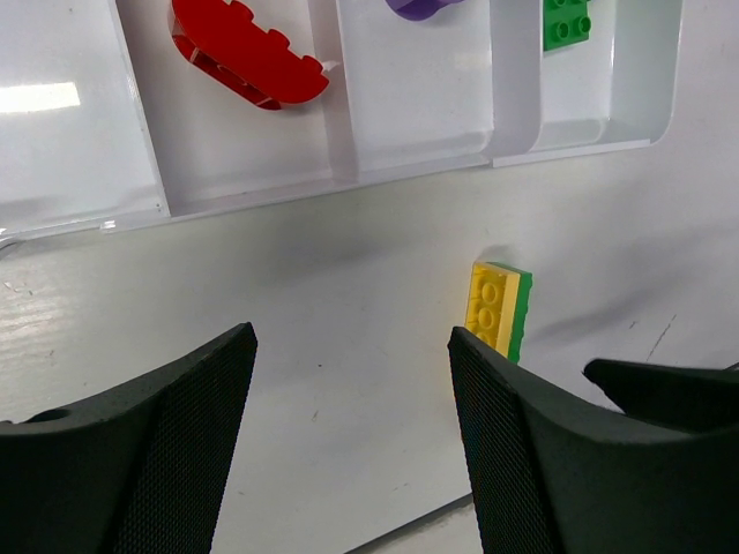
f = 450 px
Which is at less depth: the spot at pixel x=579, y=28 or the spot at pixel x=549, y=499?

The spot at pixel x=549, y=499

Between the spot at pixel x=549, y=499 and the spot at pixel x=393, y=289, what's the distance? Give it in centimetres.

Approximately 19.3cm

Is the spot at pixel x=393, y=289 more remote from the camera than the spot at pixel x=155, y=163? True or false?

True

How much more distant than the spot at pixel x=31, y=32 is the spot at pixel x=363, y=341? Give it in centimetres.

Approximately 9.7cm

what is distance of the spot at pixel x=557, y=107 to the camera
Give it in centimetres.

Approximately 27.4cm

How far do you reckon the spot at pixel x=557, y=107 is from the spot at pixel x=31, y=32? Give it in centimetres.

Approximately 26.3cm

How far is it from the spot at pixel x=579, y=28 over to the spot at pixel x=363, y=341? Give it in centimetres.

Approximately 20.7cm

